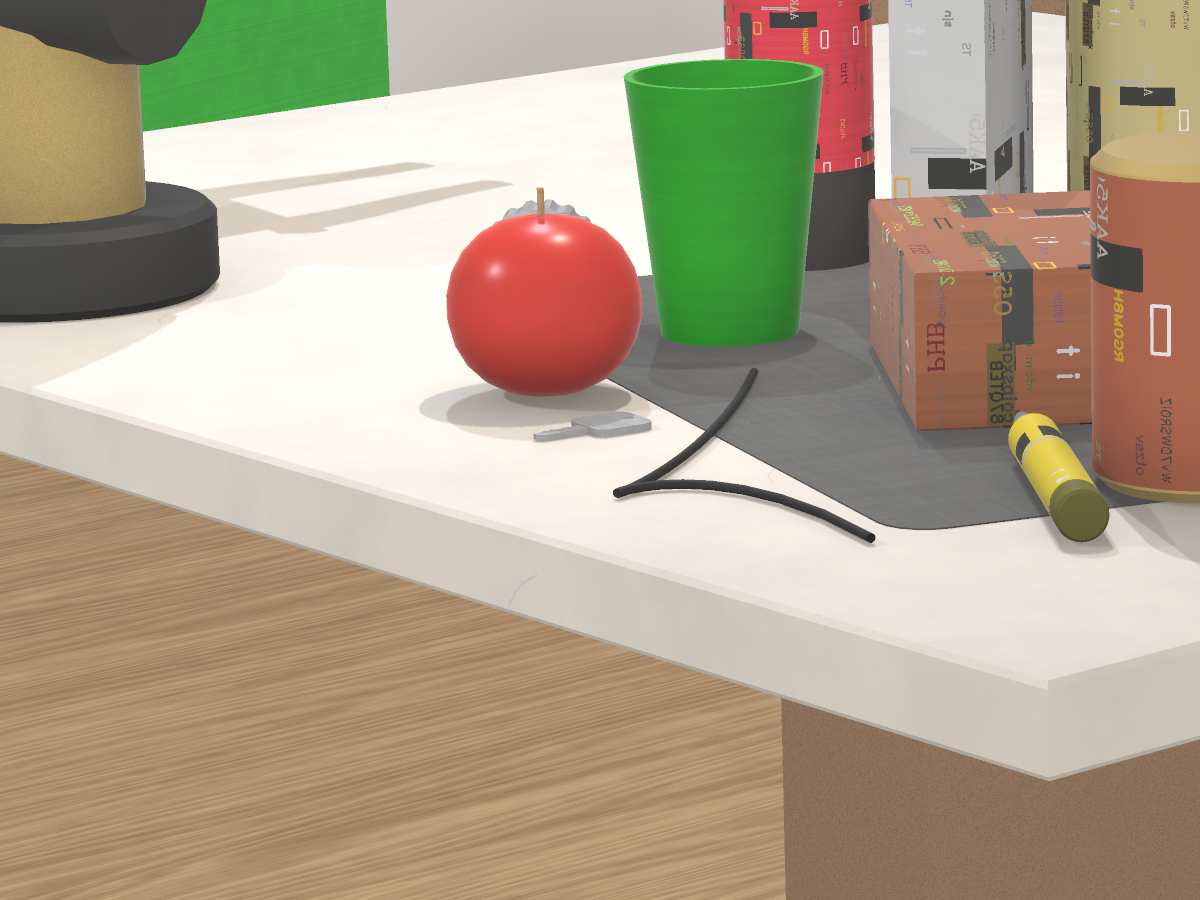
Question: Tell me the distance between the camera and the key seen at <600, 426>. Give it in m.
Answer: about 1.6 m

Question: What's the distance from my viewpoint to the cup seen at <726, 193>, in m?
Answer: about 1.8 m

Question: Please compute the straight-line distance between the cup seen at <726, 193> and the marker seen at <1058, 477>. Give it in m.
Answer: about 0.3 m

Question: how far the spot at <217, 32> from the key seen at <600, 426>
Give it in m.
Answer: about 5.5 m

Question: In this image, which is closer: the spot at <1138, 747> or the spot at <211, 518>?
Answer: the spot at <1138, 747>

Question: Depth reading at the marker seen at <1058, 477>, in m?
Answer: about 1.5 m

Question: What's the camera depth reading for the spot at <310, 812>, in m?
Answer: about 4.4 m

Question: Which one is more in the foreground, the spot at <46, 139> or the spot at <410, 595>?
Answer: the spot at <46, 139>

